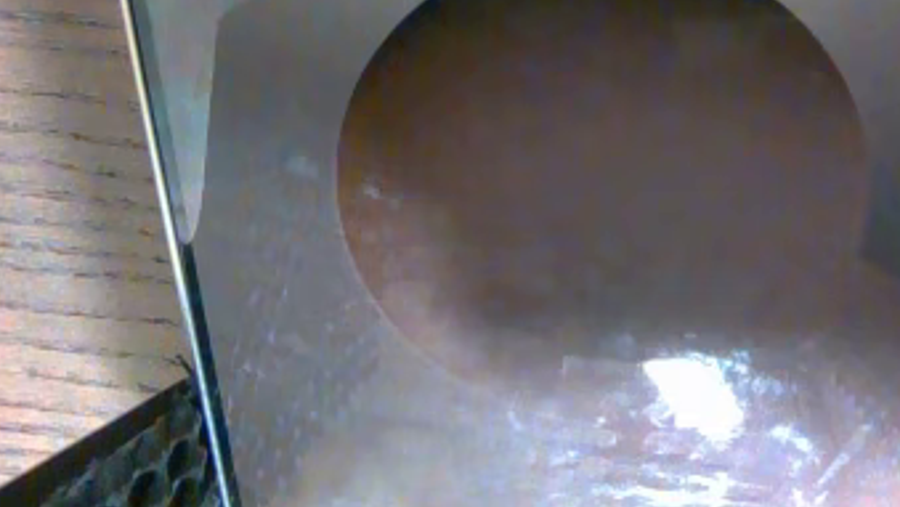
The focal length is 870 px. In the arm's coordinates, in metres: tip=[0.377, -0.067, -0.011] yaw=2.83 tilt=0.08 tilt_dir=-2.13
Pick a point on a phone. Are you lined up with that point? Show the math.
Phone: pixel (627, 179)
Where the gripper would land: (571, 431)
Gap right in the picture ≈ 0.005 m
Gap up in the picture ≈ 0.032 m
Picture right, in the arm's axes = (cos(yaw), sin(yaw)) = (cos(2.83), sin(2.83)) = (-0.952, 0.307)
Picture up, in the arm's axes = (-sin(yaw), cos(yaw)) = (-0.307, -0.952)
Move = gap right * picture right + gap up * picture up = 0.005 * (-0.952, 0.307) + 0.032 * (-0.307, -0.952) = (-0.015, -0.029) m
Goal = tip + move = (0.377, -0.067) + (-0.015, -0.029) = (0.362, -0.096) m
Distance to move = sqrt((-0.015)^2 + (-0.029)^2) = 0.033 m
Lined up (within 0.02 m)? 0.033 >= 0.02, so no
